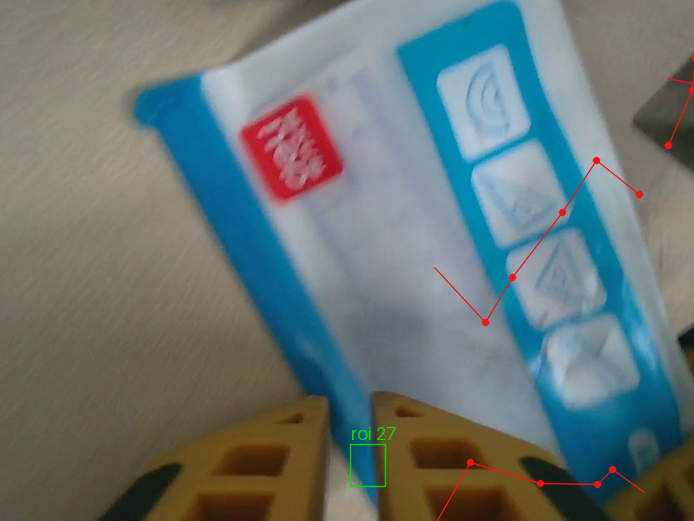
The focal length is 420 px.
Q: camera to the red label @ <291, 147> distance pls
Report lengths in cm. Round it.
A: 9 centimeters
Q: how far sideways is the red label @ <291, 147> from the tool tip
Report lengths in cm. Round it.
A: left: 1 centimeter
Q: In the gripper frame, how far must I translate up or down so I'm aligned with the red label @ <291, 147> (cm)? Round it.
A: up: 5 centimeters
